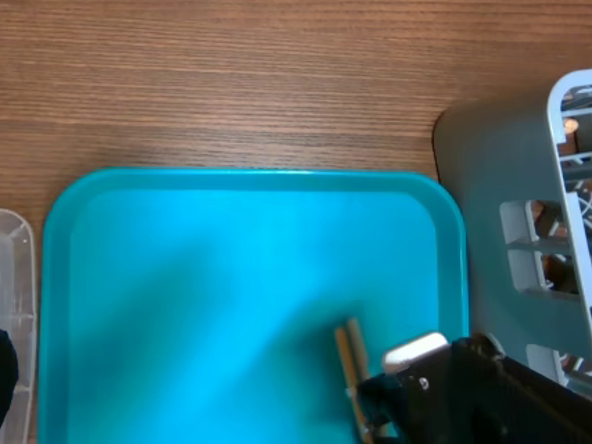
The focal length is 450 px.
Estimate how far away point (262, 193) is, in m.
0.330
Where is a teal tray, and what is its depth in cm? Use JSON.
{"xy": [212, 265], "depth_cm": 31.9}
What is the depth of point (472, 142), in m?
0.322
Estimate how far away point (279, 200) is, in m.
0.331
